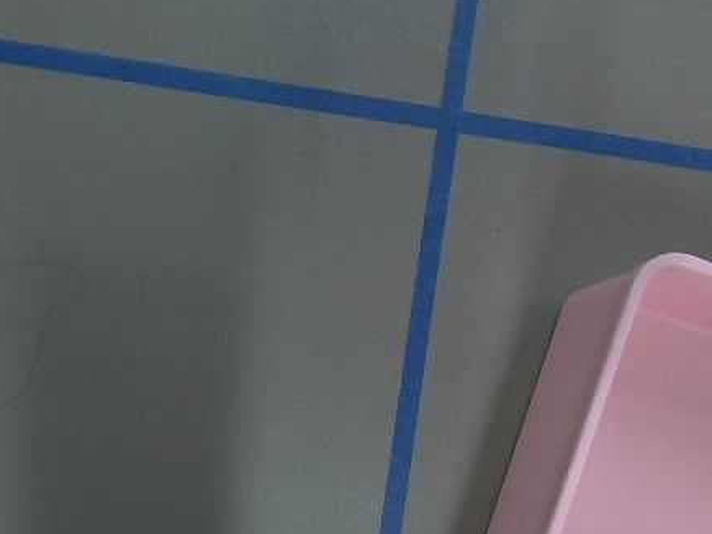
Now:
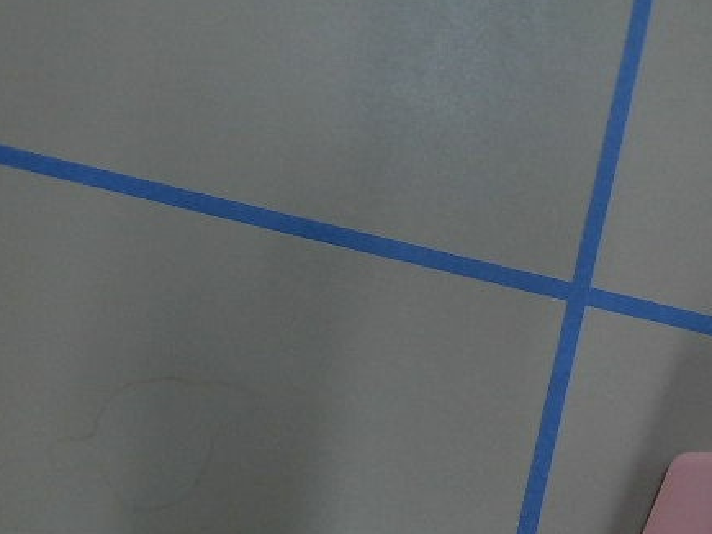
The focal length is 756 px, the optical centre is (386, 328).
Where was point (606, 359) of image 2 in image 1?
[485, 194]
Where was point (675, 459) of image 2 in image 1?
[567, 299]
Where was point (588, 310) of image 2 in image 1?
[462, 138]
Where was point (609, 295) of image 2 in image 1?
[484, 119]
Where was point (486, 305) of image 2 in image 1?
[344, 143]
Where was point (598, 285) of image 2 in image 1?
[470, 109]
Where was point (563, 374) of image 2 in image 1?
[438, 215]
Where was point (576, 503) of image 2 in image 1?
[463, 358]
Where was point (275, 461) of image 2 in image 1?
[118, 343]
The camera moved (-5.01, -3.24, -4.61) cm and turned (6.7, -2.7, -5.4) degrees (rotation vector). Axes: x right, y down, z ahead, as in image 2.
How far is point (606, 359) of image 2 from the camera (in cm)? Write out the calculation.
Match in image 1: (485, 194)
Lens distortion: small
Without the rotation = (485, 194) rotated by (-6.7, 2.7, 5.4) degrees = (528, 294)
Parallax in x = 528 - 606 = -78 px
Pixels from centre = 528 - 386 = 142 px
Depth = (focal length * move right - pixels from centre * move ahead) / parallax = (756 * (-5.01) - 142 * (-4.61)) / (-78) = (-3787.56 - (-654.62)) / (-78) = -3132.94 / (-78) = 40.2 cm
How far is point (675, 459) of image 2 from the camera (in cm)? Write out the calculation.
Match in image 1: (567, 299)
Lens distortion: small
Without the rotation = (567, 299) rotated by (-6.7, 2.7, 5.4) degrees = (604, 407)
Parallax in x = 604 - 675 = -71 px
Pixels from centre = 604 - 386 = 218 px
Depth = (focal length * move right - pixels from centre * move ahead) / parallax = (756 * (-5.01) - 218 * (-4.61)) / (-71) = (-3787.56 - (-1004.98)) / (-71) = -2782.58 / (-71) = 39.2 cm
